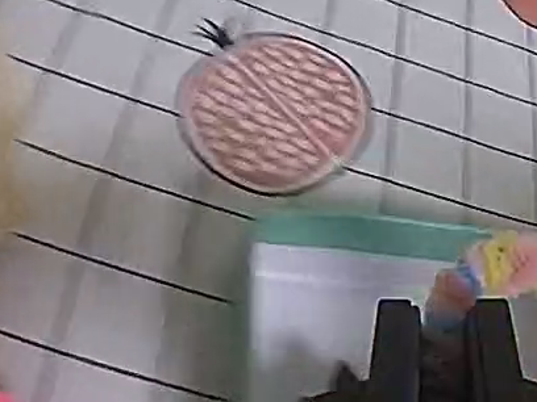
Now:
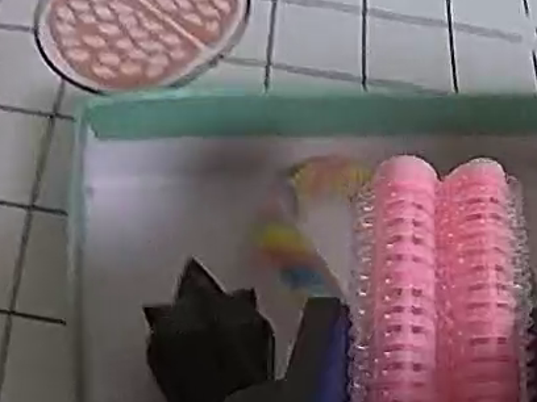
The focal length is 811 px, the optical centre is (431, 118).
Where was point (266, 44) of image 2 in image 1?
[384, 159]
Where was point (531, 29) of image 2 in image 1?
out of view
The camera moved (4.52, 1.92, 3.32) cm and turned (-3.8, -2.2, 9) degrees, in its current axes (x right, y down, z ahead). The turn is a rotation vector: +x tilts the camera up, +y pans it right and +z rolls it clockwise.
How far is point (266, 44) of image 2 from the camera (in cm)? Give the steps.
Same point in image 1: (384, 159)
Lens distortion: small
Without the rotation = (384, 159) rotated by (3.8, 2.2, -9) degrees = (418, 110)
Shift in x = 418 - 266 = 152 px
Pixels from centre = 418 - 431 = -13 px
Depth = (focal length · move right - pixels from centre · move ahead) / shift = (811 · 4.52 - (-13) · 3.32) / 152 = (3665.72 - (-43.16)) / 152 = 3708.88 / 152 = 24.4 cm
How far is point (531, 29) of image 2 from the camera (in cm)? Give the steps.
Same point in image 1: out of view, so can't triangulate
Depth by eye ≈ 27.8 cm
